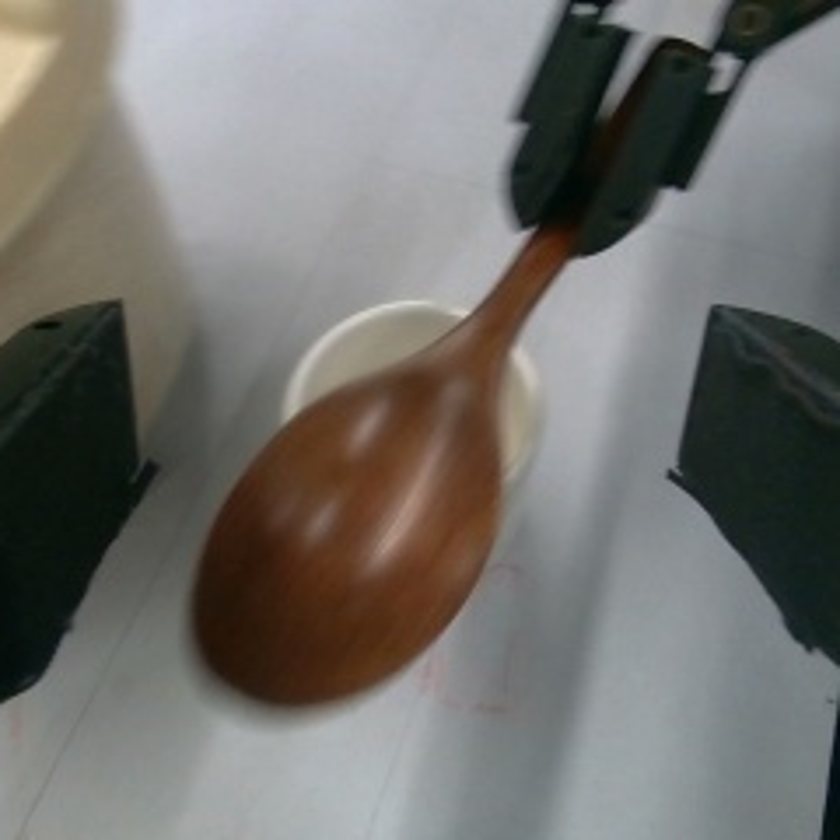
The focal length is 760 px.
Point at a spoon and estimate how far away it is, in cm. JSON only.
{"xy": [358, 519], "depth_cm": 10.8}
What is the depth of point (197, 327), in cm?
29.2
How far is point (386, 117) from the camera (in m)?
0.332
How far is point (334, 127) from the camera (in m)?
0.333
